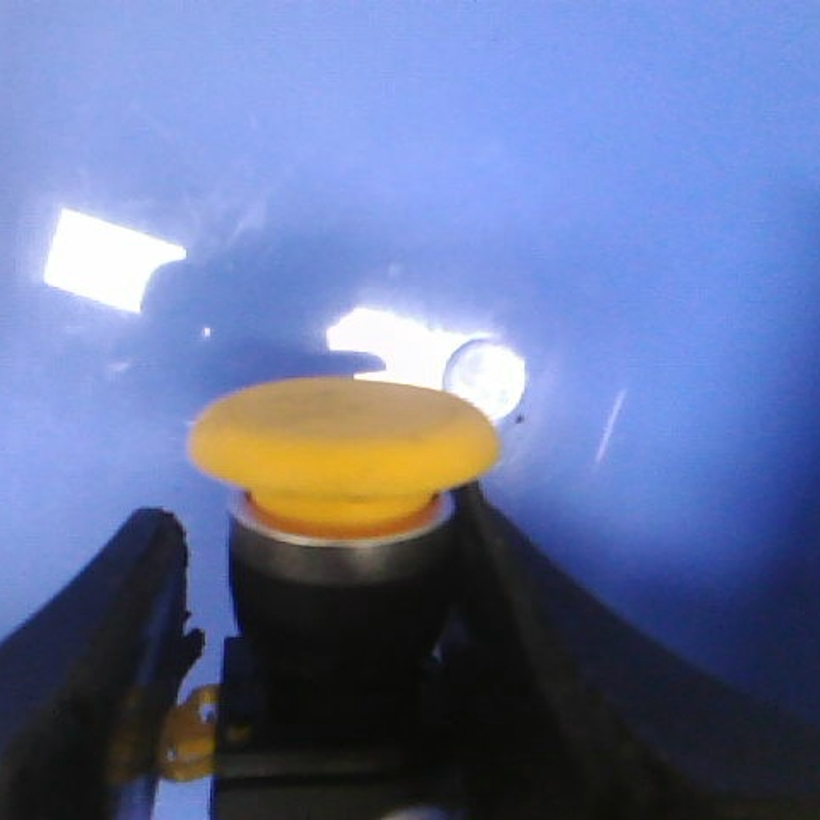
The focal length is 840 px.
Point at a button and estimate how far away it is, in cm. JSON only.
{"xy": [345, 448], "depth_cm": 10.3}
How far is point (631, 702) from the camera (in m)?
0.072
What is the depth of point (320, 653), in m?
0.102
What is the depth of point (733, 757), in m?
0.062
